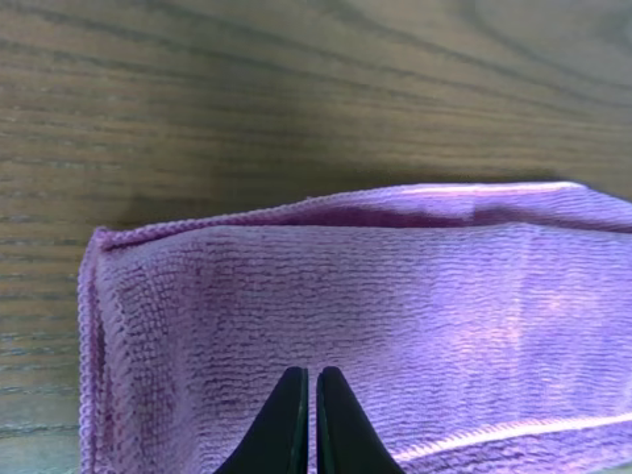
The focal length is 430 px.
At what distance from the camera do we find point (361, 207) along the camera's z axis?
0.520 feet

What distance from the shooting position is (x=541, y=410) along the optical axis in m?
0.166

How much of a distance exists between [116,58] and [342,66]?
86 mm

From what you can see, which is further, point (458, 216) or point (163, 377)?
point (458, 216)

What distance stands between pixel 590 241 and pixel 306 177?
0.394 ft

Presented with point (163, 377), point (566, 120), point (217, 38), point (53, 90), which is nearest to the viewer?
point (163, 377)

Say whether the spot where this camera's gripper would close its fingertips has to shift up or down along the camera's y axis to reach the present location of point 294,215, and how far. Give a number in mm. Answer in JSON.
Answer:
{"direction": "up", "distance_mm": 42}

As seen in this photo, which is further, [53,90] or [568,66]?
[568,66]

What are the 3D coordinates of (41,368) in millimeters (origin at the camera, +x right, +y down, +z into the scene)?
(-80, 38, 122)

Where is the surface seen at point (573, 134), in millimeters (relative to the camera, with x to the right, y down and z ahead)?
(131, -52, 218)

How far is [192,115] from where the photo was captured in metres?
0.150

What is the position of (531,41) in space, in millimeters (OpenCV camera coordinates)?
(110, -100, 219)

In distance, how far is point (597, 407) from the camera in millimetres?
177

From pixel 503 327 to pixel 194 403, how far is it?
11.2 cm

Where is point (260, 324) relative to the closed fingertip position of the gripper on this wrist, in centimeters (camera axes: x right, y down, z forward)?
(-1.4, -0.9, 2.9)

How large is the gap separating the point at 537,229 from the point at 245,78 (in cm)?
12.6

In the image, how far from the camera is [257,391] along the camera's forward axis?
0.401ft

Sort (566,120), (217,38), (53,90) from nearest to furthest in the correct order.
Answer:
(53,90)
(217,38)
(566,120)

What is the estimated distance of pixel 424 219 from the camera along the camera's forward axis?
0.548 ft

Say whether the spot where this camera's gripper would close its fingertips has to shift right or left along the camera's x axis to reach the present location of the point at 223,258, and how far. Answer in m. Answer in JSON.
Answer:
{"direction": "left", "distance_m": 0.024}

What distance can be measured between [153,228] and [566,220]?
0.569 feet

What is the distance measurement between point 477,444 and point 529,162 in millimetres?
128

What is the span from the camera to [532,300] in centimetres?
16.4

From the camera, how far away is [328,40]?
0.576ft

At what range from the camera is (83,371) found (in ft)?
0.380

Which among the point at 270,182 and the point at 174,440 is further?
the point at 270,182

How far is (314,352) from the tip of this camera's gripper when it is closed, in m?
0.034
